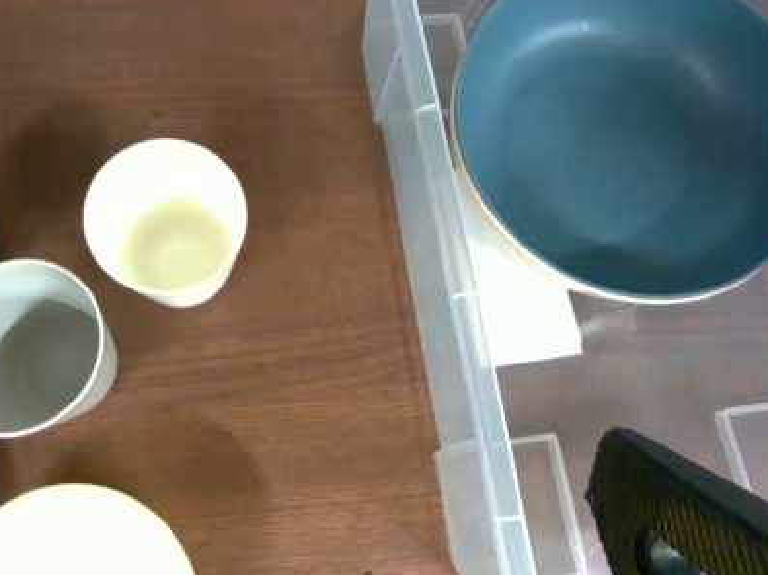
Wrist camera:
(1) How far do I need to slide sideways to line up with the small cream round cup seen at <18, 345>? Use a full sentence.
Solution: The side offset from the fingertips to the small cream round cup seen at <18, 345> works out to 15.2 cm left.
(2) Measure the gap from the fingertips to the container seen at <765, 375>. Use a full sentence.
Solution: Distance from the claw tips to the container is estimated at 40.7 cm.
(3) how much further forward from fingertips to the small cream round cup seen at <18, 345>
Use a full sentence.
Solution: The fingertips would draw even with the small cream round cup seen at <18, 345> after a forward move of 21.4 cm.
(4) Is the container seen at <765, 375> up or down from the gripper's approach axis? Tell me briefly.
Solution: Move down.
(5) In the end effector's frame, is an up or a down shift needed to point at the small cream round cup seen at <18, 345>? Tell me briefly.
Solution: You'd move down.
